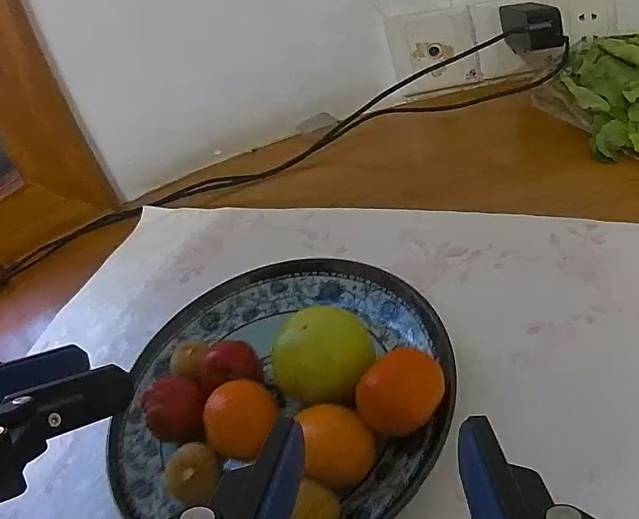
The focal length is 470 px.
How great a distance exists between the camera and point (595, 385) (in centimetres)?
17.3

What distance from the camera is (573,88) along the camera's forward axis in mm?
321

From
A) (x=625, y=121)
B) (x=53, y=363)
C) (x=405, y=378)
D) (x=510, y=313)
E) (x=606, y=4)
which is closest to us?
(x=405, y=378)

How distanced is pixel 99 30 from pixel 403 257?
37.7cm

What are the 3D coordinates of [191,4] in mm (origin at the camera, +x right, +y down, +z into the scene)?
(-130, -248, 400)

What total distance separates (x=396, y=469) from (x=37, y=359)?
163 millimetres

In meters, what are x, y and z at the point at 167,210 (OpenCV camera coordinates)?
(-0.148, -0.050, 0.441)

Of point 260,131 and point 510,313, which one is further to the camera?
point 260,131

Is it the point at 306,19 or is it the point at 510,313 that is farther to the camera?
the point at 306,19

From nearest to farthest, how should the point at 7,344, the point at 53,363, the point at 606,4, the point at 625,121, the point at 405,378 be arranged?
the point at 405,378
the point at 53,363
the point at 625,121
the point at 7,344
the point at 606,4

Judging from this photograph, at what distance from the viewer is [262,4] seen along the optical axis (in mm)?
408

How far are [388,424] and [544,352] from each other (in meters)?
0.085

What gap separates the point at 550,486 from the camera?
0.485 ft

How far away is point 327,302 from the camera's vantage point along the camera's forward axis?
0.837ft

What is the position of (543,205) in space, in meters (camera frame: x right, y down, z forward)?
(0.145, -0.038, 0.284)

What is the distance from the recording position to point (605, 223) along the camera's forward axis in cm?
25.0

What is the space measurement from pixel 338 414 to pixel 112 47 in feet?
1.394

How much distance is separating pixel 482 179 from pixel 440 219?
5.6 centimetres

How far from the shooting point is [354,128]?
0.455m

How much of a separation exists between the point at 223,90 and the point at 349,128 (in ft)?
0.470

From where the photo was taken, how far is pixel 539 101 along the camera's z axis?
0.348 meters

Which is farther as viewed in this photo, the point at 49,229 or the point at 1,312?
the point at 49,229

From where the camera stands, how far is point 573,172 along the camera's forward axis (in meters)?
0.302
